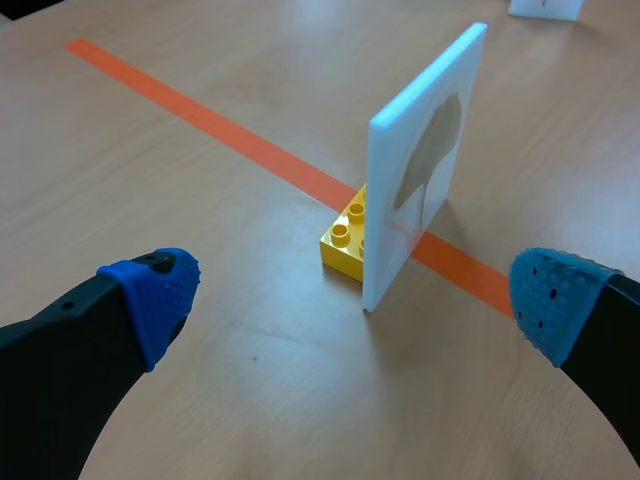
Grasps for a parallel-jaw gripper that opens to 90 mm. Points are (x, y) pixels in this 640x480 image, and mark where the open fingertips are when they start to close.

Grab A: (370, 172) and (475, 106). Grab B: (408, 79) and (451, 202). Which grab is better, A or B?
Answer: B

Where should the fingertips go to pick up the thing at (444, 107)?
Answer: [[338, 194], [498, 90]]

